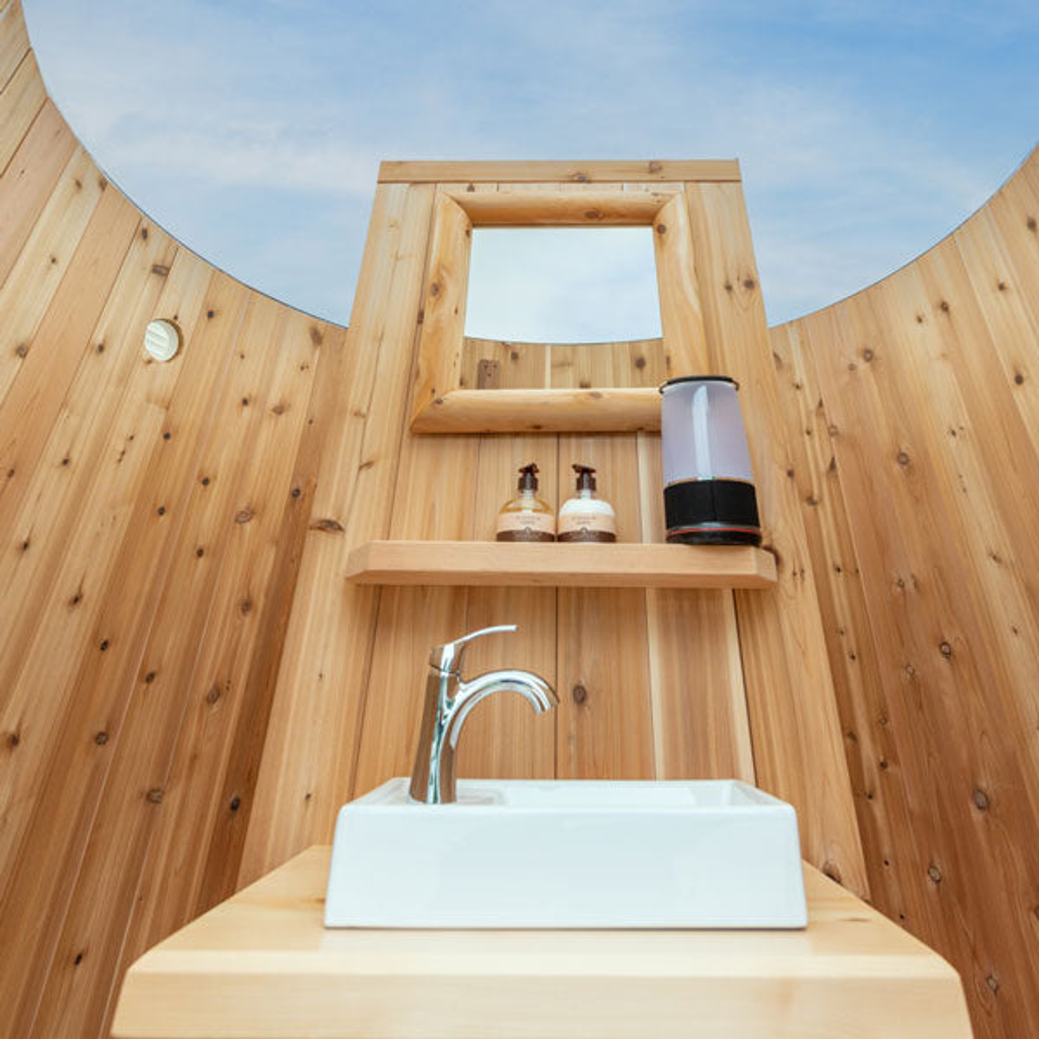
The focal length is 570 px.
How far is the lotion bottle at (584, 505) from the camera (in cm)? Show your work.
Endpoints: (585, 465), (585, 542)
Physical span ≈ 12.9 cm
Apparent span = 542 - 465 = 77 px
Distance from the camera = focal length × physical span / apparent span = 570 × 12.9 / 77 = 95.5 cm
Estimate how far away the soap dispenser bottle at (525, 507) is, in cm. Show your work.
Endpoints: (528, 463), (528, 542)
Physical span ≈ 13.1 cm
Apparent span = 542 - 463 = 79 px
Distance from the camera = focal length × physical span / apparent span = 570 × 13.1 / 79 = 94.5 cm
